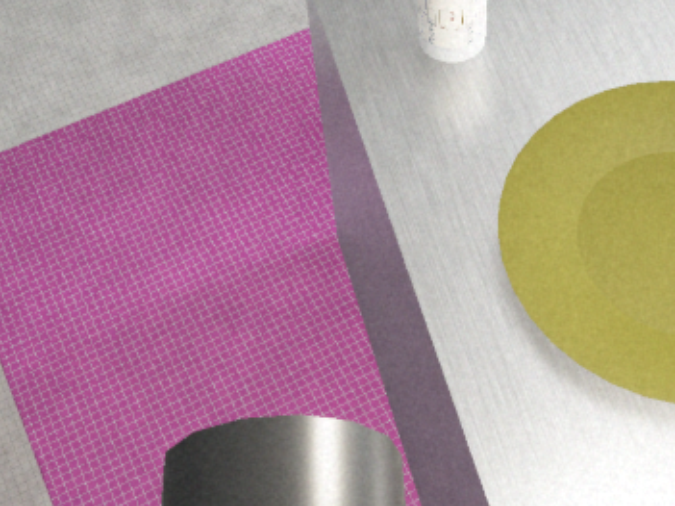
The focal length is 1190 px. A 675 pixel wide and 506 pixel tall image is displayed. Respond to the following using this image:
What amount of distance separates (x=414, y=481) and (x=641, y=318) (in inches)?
16.38

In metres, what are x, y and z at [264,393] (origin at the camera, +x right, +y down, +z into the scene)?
(-0.068, 0.131, 1.131)

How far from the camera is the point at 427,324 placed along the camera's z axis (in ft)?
2.35

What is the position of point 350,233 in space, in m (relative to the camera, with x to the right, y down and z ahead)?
(0.012, -0.017, 1.052)

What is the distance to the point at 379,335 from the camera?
3.389 feet

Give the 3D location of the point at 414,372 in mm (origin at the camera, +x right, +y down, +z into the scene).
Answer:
(55, 84, 845)

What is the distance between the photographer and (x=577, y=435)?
0.67 m

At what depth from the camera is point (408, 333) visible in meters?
0.82

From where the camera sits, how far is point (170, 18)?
2.27m

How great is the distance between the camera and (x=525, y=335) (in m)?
0.71

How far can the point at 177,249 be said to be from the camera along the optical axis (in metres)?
1.22

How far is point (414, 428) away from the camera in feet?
3.10

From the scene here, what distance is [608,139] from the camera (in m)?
0.77
